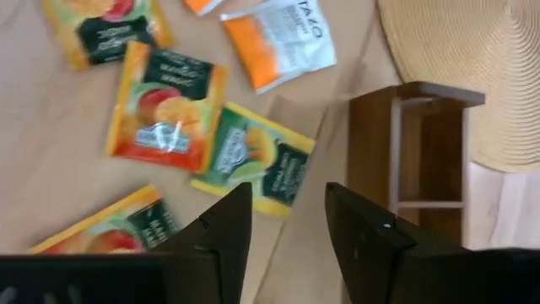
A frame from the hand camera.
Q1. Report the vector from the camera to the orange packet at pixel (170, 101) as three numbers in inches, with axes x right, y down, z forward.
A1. (-2.6, -1.3, 7.2)

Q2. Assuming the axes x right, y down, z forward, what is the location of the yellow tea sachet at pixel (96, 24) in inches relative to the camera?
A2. (-4.3, -3.2, 6.8)

